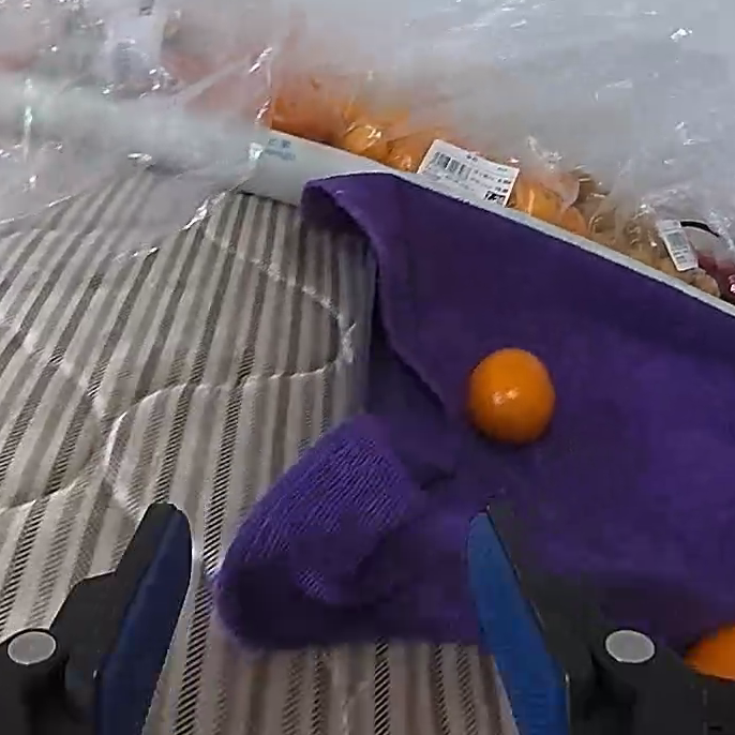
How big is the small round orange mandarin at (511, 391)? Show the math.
True size: about 3.3 cm
Edge pixels: (511, 348), (511, 444)
Size in pixels = 444 - 348 = 96 px
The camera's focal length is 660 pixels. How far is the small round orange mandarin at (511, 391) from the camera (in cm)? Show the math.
Distance from the camera = focal length * true size / size in pixels = 660 * 3.3 / 96 = 22.7 cm
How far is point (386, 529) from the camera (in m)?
0.142
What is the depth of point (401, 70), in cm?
40.3
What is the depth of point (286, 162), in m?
0.316
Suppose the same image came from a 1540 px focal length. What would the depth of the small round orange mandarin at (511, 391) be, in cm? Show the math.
Distance from the camera = focal length * true size / size in pixels = 1540 * 3.3 / 96 = 52.9 cm
